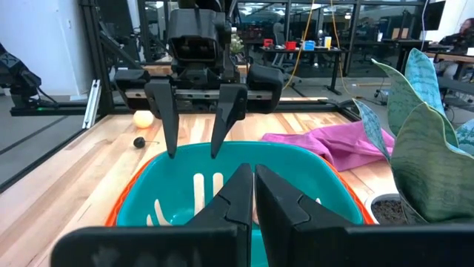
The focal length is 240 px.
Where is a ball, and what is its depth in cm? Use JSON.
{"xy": [144, 118], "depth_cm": 63.1}
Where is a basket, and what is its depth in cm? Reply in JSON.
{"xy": [161, 181], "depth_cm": 30.1}
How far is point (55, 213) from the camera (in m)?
0.34
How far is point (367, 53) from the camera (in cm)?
418.8
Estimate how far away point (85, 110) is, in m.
0.74
